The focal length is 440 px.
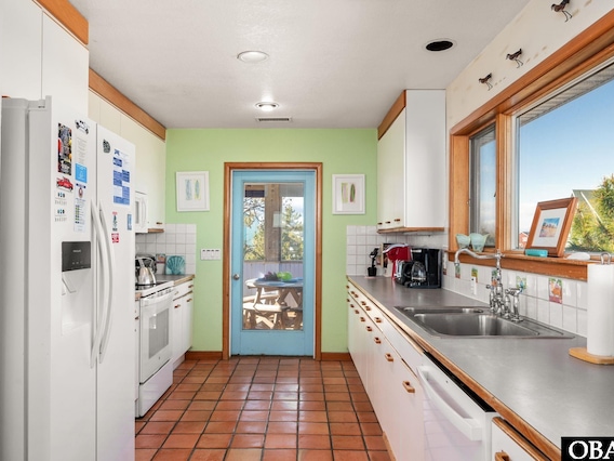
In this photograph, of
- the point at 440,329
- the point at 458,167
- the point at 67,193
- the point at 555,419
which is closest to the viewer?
the point at 555,419

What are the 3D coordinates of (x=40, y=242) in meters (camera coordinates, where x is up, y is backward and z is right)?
(-0.04, -1.53, -0.95)

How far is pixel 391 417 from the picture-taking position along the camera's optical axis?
2.38 meters

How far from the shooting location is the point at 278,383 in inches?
150

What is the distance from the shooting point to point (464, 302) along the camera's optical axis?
8.76 feet

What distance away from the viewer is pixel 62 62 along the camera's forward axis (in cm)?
204

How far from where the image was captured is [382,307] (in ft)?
8.50

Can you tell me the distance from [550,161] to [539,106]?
326mm

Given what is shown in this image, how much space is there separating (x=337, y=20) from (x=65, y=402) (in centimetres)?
214

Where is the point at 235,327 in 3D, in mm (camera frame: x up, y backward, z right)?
(-1034, -4658, -770)

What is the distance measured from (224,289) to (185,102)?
6.35ft

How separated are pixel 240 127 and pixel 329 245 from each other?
60.5 inches

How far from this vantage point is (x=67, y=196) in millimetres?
1636

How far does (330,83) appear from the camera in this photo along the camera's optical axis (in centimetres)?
323

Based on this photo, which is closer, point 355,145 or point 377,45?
point 377,45

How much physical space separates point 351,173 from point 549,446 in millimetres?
3900

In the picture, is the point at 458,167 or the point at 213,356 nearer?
the point at 458,167

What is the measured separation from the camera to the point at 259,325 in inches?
185

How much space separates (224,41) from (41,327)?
1799 millimetres

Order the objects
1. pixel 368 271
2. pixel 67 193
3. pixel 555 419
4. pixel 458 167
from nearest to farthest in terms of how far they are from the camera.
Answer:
pixel 555 419 < pixel 67 193 < pixel 458 167 < pixel 368 271

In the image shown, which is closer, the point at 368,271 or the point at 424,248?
the point at 424,248

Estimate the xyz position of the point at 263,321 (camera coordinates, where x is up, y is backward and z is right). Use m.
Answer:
(-0.98, -4.69, -0.47)

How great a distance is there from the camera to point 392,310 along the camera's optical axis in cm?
240
